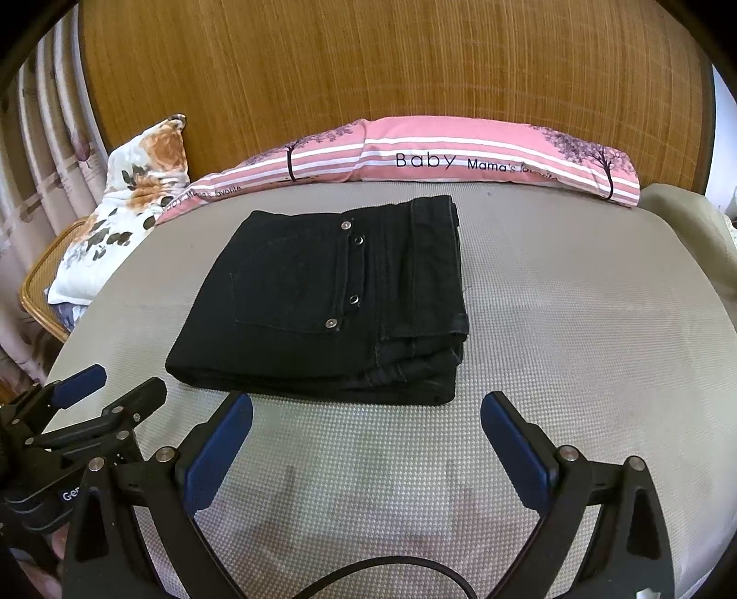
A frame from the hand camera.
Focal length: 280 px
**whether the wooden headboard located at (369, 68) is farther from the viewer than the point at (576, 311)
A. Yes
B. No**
A.

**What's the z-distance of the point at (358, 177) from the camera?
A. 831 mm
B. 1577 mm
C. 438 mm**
C.

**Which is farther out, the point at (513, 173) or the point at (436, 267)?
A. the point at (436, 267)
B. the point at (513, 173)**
B.

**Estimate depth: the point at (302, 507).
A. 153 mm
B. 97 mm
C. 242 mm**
A.

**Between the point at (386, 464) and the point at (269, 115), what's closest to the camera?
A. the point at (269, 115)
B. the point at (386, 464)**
B.

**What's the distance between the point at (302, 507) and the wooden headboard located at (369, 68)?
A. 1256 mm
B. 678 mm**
B.

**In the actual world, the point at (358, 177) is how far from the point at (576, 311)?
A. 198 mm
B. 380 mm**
B.

